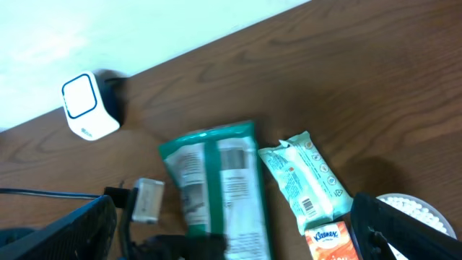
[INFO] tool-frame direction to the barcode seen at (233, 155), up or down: down
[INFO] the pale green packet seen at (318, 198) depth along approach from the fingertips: 0.181 m
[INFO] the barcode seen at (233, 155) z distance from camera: 0.364 m
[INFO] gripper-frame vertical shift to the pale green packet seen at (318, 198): 0.148 m down
